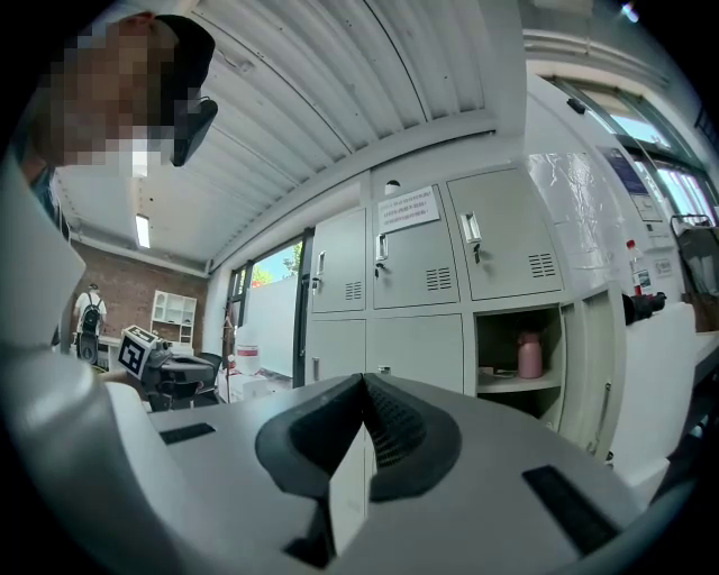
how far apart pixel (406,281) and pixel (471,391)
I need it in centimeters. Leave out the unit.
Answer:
36.5
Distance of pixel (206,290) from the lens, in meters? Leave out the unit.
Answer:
3.547
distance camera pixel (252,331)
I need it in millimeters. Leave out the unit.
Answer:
1491
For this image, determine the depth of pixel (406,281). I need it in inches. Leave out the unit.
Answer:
20.6
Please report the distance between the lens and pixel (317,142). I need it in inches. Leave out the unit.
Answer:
50.1
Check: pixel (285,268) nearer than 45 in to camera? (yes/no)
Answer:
No.
